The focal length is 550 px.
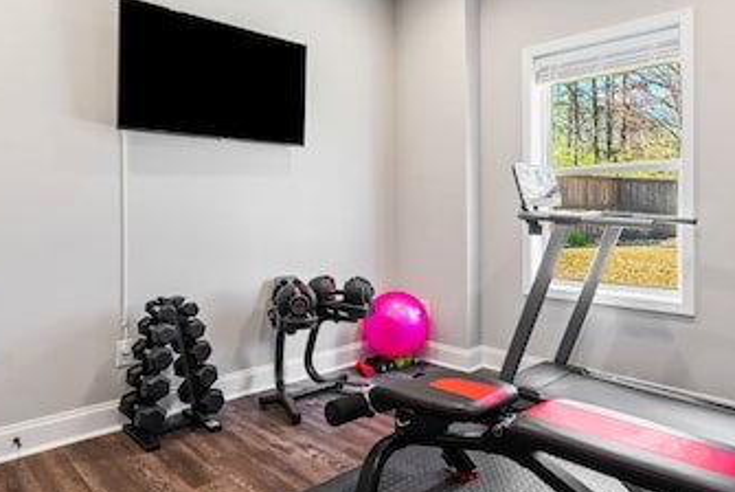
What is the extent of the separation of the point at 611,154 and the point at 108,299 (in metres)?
2.90

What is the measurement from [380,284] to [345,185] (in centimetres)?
81

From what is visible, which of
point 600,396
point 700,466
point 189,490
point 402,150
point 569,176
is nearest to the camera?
point 700,466

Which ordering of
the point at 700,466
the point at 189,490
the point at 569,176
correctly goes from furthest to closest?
1. the point at 569,176
2. the point at 189,490
3. the point at 700,466

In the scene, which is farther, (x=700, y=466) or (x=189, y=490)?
(x=189, y=490)

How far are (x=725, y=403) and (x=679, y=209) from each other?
989mm

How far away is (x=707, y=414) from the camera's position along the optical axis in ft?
8.19

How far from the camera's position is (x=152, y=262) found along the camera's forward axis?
9.79 feet

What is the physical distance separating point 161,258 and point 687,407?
2.71 m

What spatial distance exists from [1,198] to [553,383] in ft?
9.10

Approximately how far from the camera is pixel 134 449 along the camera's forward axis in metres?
2.69

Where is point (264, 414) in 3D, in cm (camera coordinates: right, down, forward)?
(-54, 88, 309)

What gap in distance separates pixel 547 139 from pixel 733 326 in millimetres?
1510

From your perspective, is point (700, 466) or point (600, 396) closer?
point (700, 466)

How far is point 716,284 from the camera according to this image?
109 inches

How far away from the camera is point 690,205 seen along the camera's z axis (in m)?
2.82

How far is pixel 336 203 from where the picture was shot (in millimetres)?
3810

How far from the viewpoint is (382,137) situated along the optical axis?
407 centimetres

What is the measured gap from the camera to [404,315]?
3.69 meters

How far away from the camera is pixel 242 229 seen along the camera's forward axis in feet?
11.0

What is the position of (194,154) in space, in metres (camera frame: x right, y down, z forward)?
(-0.96, -0.53, 3.10)

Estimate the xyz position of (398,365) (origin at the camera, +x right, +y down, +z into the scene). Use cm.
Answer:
(22, 79, 382)

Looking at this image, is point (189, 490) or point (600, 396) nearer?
point (189, 490)
